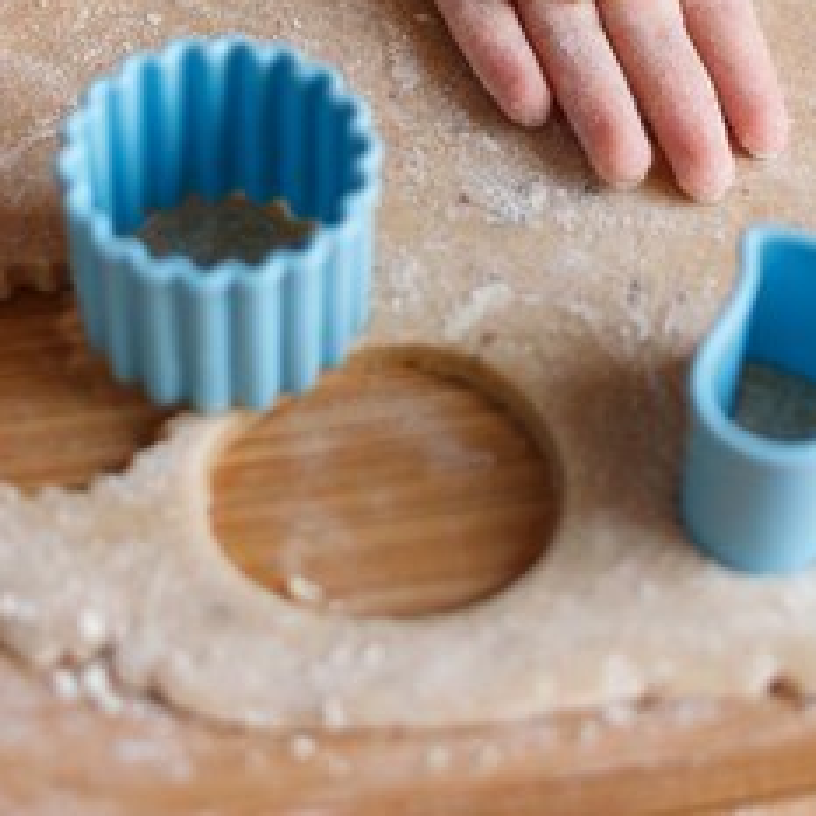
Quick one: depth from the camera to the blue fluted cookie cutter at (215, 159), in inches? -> 27.1 in
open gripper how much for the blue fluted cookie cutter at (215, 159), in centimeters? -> 5.2 cm
